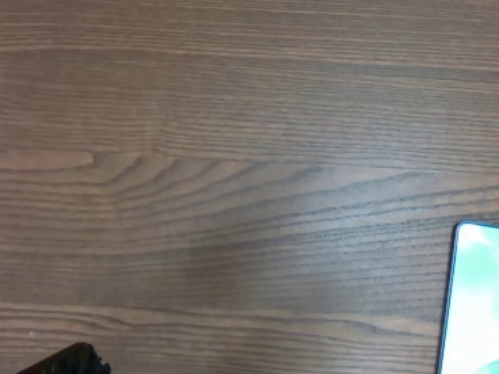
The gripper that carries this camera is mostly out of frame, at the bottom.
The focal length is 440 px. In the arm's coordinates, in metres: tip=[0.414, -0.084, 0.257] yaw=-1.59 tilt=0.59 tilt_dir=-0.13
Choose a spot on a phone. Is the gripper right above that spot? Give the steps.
Phone: pixel (498, 255)
Going straight down, the gripper lands at: (290, 295)
Gap right in the image ≈ 0.168 m
Gap up in the image ≈ 0.034 m
Image right, in the arm's axes = (cos(yaw), sin(yaw)) = (cos(-1.59), sin(-1.59)) = (-0.019, -1.000)
Image up, in the arm's axes = (-sin(yaw), cos(yaw)) = (1.000, -0.019)
Move = gap right × image right + gap up × image up = 0.168 × (-0.019, -1.000) + 0.034 × (1.000, -0.019) = (0.031, -0.169) m
Goal = tip + move = (0.414, -0.084) + (0.031, -0.169) = (0.445, -0.253) m
Distance to move = √(0.031² + (-0.169)²) = 0.172 m
Lined up (within 0.02 m)? 0.172 ≥ 0.02, so no
